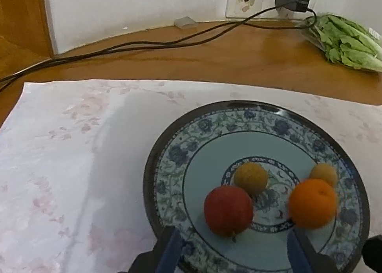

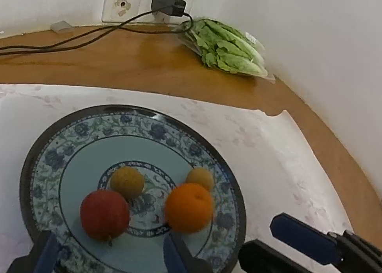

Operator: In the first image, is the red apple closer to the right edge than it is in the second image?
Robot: Yes
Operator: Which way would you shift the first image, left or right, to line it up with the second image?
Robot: Left
